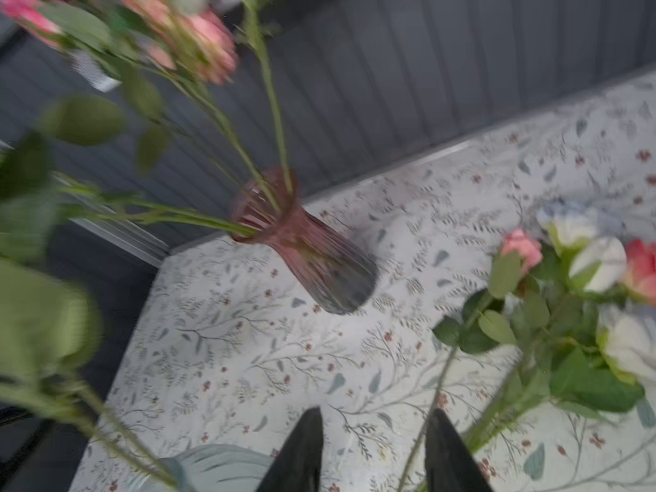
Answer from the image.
Would the camera flash's light be weaker by the time it reached the vase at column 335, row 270 than at the large white rose at column 639, row 349?
yes
If the large white rose at column 639, row 349 and the vase got mixed up and traded places, where would the large white rose at column 639, row 349 sit relative to the vase afterward, right or left?
left
If a function returns true when its first argument is nearer the camera, does `check(the large white rose at column 639, row 349, the vase)` return true?
yes
Suppose someone exchanges the positions of the large white rose at column 639, row 349 and the vase; where would the vase sit relative to the large white rose at column 639, row 349 in the photo, left or right?
right
